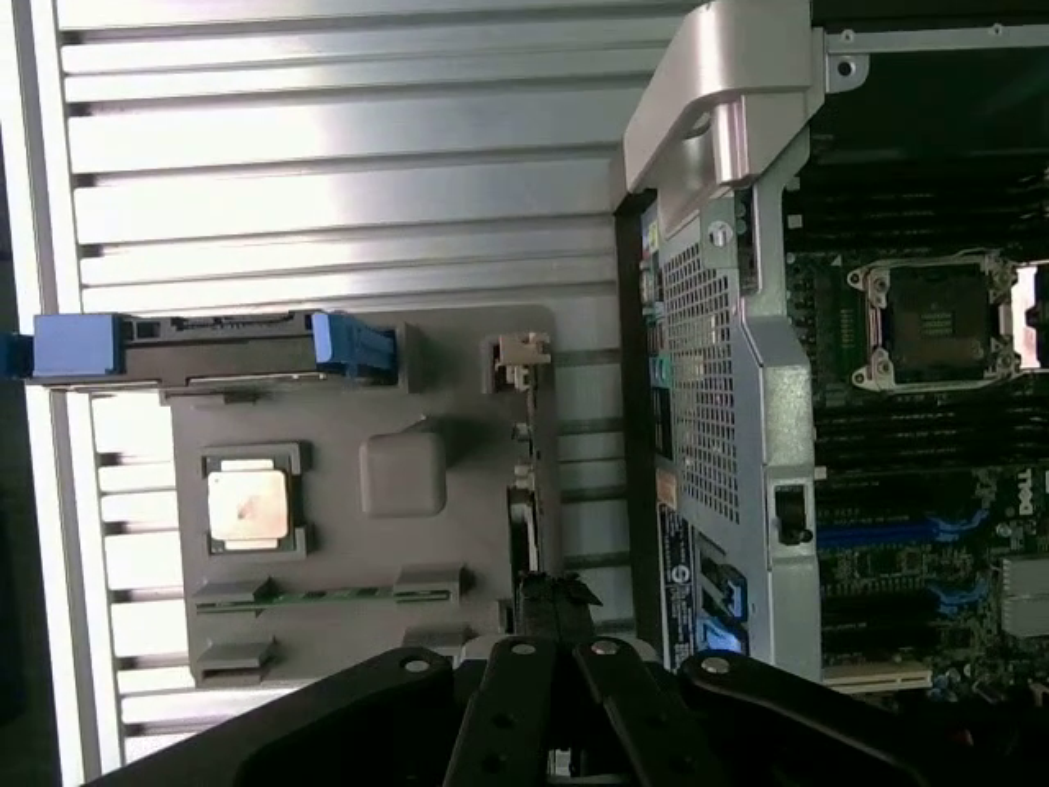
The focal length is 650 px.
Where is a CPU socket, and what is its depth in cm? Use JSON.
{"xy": [938, 312], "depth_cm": 36.0}
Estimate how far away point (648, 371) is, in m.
0.36
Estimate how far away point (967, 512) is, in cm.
36.5
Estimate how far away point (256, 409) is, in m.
0.36
